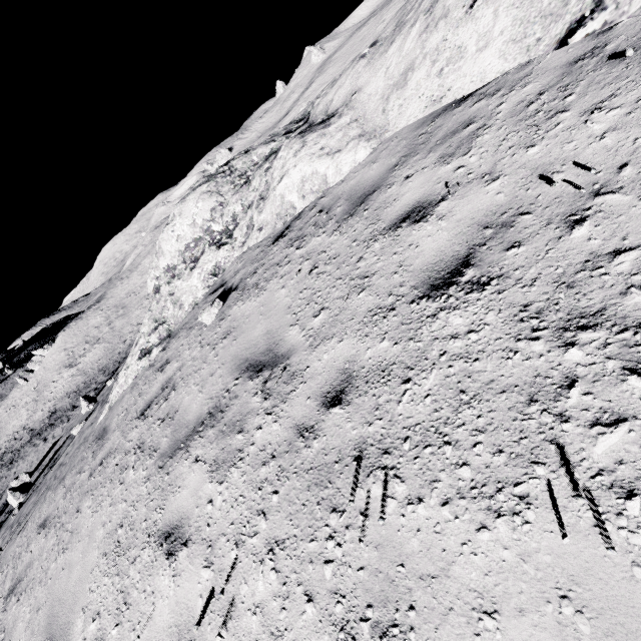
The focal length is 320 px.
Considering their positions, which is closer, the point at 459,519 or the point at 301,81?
the point at 459,519

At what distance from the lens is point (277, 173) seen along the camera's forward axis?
6984 mm

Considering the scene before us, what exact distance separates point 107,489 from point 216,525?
3.40m

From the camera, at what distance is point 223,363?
4.58 m

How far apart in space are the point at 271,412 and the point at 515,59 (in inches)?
185

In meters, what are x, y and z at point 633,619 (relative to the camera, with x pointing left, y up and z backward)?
(-1.15, -1.10, -1.18)

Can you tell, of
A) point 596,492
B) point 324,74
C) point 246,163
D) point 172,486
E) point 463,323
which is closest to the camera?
point 596,492

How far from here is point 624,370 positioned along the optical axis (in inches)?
61.4

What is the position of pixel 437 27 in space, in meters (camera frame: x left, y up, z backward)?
(-1.73, 4.34, -4.75)

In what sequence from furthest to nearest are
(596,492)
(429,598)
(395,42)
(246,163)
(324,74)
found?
1. (324,74)
2. (246,163)
3. (395,42)
4. (429,598)
5. (596,492)

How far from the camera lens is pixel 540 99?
2951 mm

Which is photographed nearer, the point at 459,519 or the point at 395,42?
the point at 459,519

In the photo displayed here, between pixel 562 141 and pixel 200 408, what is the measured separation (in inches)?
187

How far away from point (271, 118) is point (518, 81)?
83.2 m

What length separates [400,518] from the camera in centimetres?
190

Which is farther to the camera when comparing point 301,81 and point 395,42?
point 301,81

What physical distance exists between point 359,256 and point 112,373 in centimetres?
4047

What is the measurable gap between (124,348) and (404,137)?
4960 cm

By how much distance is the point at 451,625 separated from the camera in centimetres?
150

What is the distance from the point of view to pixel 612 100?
241 centimetres

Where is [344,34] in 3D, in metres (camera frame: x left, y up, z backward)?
(-5.22, 63.40, -71.06)

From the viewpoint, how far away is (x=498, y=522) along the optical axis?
1584 millimetres

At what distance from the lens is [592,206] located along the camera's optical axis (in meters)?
2.10
